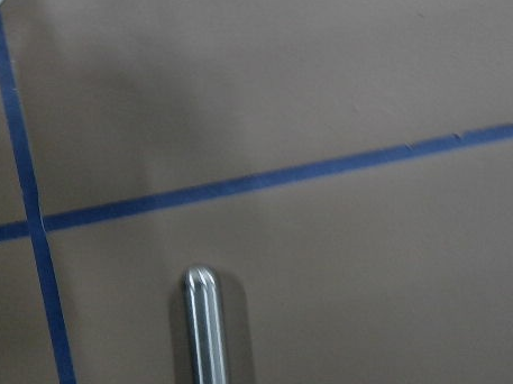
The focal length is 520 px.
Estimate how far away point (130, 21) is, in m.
0.32
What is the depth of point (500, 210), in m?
0.33
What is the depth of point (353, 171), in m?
0.32
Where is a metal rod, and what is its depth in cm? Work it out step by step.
Position in the image: (201, 283)
Edge pixels: (193, 359), (224, 355)
Size in pixels = √((224 − 193)² + (359 − 355)²) = 31 px
True size ≈ 1.8 cm
Depth = focal length × true size ÷ size in pixels = 520 × 1.8 ÷ 31 = 30.2 cm
